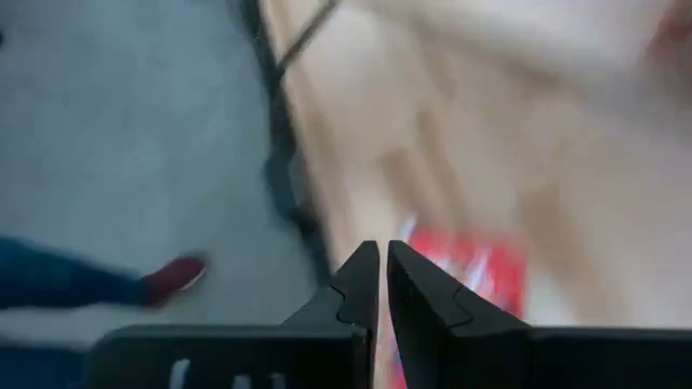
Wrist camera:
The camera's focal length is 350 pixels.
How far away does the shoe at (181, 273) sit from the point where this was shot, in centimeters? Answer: 106.3 cm.
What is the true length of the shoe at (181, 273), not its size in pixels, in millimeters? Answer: 179 mm.
